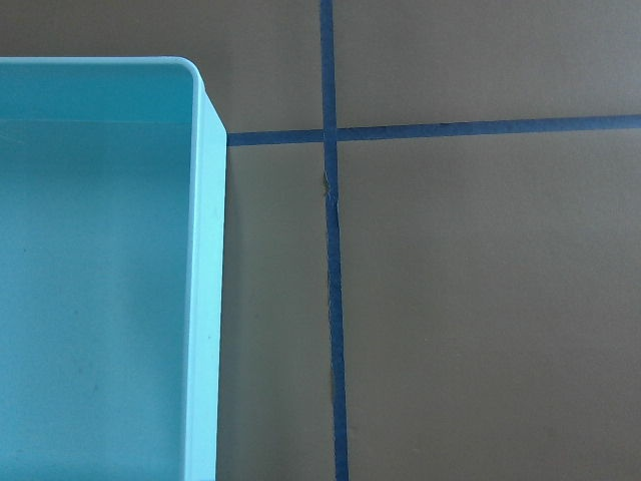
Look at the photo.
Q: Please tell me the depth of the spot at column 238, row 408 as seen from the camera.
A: 36 cm.
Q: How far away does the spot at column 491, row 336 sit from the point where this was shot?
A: 36 cm.
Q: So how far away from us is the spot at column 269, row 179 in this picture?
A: 37 cm.
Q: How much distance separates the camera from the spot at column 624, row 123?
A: 36 cm.
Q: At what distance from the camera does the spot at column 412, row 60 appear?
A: 37 cm.
